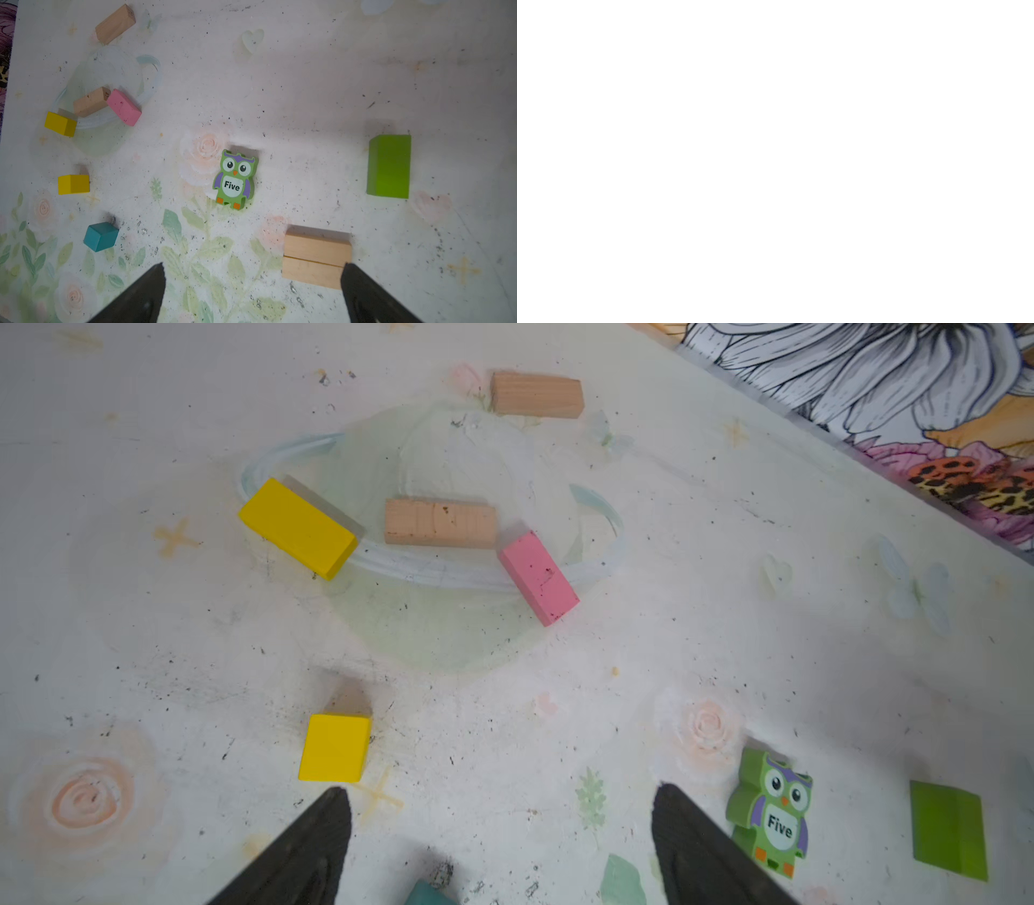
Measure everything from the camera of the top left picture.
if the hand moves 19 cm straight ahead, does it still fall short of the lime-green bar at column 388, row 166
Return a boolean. False
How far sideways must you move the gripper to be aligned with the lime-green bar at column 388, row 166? Right 0.140 m
